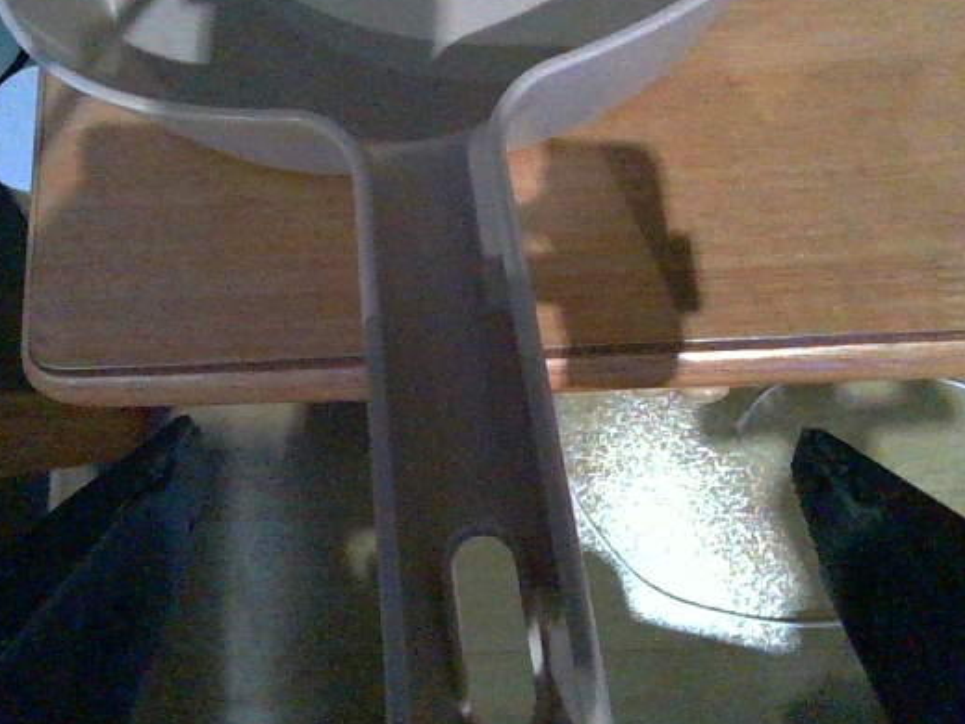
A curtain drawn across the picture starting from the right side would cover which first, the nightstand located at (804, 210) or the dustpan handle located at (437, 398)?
the nightstand
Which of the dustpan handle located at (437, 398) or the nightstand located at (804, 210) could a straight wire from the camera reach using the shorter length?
the dustpan handle
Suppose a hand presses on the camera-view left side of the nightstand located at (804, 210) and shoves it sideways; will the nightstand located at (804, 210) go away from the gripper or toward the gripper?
away from the gripper
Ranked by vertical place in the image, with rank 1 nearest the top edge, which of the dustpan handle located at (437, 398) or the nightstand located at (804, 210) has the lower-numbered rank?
the nightstand
